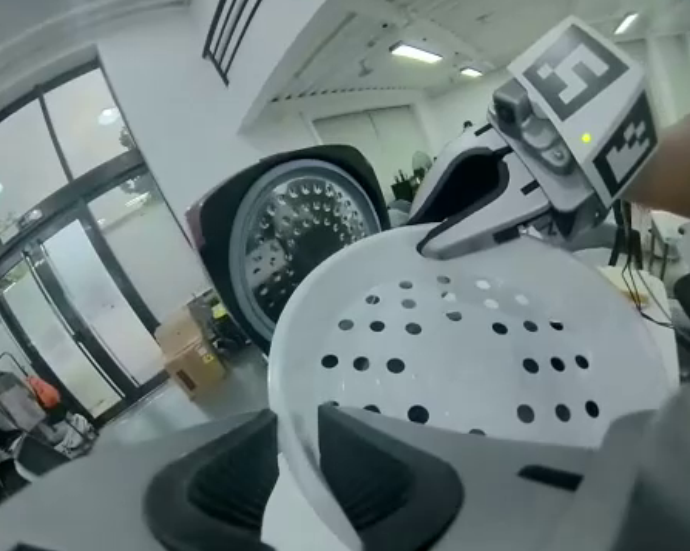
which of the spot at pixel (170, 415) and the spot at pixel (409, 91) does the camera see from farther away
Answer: The spot at pixel (409, 91)
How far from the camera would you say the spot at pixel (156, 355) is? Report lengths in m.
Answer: Roughly 2.22 meters
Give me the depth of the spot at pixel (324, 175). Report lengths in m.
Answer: Roughly 0.27 meters
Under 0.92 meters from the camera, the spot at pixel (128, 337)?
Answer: No
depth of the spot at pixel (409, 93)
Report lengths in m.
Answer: Roughly 4.73 meters
